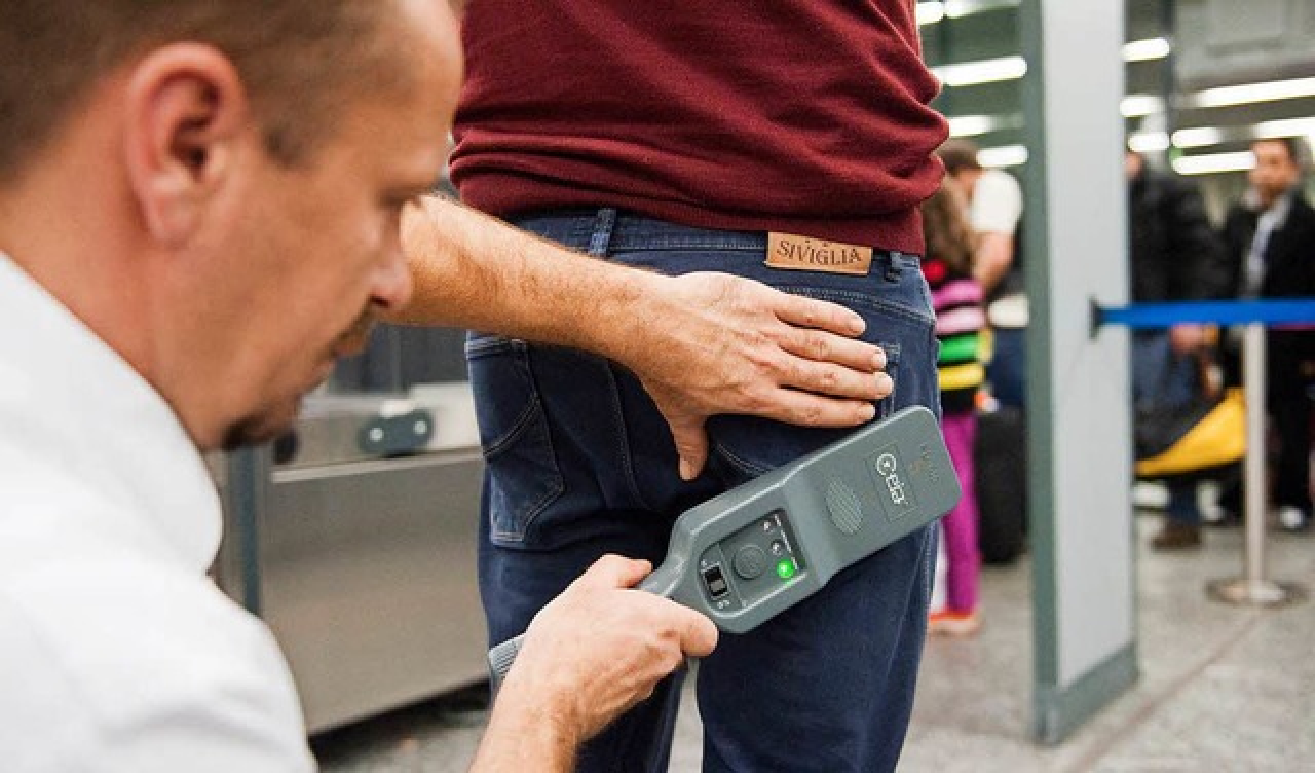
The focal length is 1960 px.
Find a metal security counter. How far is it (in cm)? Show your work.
Pixel: (364, 547)
Edge pixels: (360, 395), (364, 716)
Span in the image = sqrt((364 - 360)^2 + (716 - 395)^2) = 321 px
True span ≈ 75.4 cm
Distance from the camera = focal length * true span / span in the image = 1960 * 75.4 / 321 = 460.4 cm
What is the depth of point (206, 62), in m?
2.35
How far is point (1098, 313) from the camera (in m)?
5.06
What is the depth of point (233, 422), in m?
2.44
